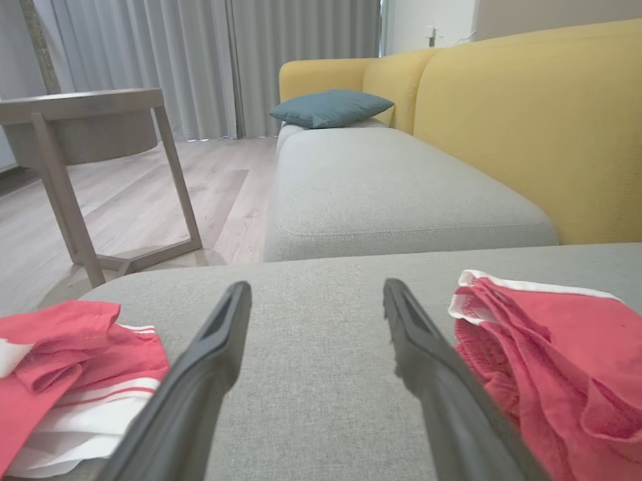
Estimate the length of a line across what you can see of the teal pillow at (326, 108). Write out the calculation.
True span: about 65.6 cm
Edge pixels: (269, 112), (393, 105)
Span in the image = sqrt((393 - 269)^2 + (112 - 105)^2) = 124 px
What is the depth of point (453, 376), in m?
0.070
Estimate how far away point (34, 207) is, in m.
1.827
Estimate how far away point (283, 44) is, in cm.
325.0
